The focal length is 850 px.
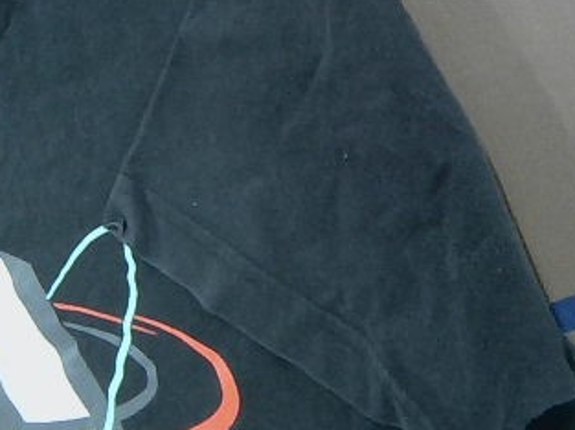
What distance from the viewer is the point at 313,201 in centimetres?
29.6

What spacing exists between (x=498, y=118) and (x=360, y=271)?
68mm

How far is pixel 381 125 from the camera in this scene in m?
0.27

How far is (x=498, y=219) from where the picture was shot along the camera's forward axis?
0.808ft

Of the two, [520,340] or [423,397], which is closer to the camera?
[520,340]

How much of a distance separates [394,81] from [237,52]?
7.3 centimetres

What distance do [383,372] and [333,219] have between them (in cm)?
5.3

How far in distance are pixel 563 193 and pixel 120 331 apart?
0.629 feet

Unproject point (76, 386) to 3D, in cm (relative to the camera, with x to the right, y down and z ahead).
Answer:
(-8.6, 7.0, 37.5)

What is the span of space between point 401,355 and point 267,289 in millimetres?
61

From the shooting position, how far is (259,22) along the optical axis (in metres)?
0.31

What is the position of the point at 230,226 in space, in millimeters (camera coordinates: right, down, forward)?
(-21, 4, 321)

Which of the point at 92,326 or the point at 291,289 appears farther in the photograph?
the point at 92,326

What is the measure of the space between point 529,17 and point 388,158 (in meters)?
0.06

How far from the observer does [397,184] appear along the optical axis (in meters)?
0.27

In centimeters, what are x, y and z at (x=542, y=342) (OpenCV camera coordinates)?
(7.2, 3.6, 23.6)

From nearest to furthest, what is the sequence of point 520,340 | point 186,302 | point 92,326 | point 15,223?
point 520,340 → point 186,302 → point 92,326 → point 15,223

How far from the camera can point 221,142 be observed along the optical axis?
12.71 inches

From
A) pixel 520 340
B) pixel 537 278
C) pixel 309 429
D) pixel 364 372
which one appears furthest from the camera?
pixel 309 429

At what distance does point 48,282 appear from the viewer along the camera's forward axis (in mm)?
384

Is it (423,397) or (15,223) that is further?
(15,223)

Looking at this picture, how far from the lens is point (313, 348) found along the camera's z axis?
0.30 meters

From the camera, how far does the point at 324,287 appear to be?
0.963ft
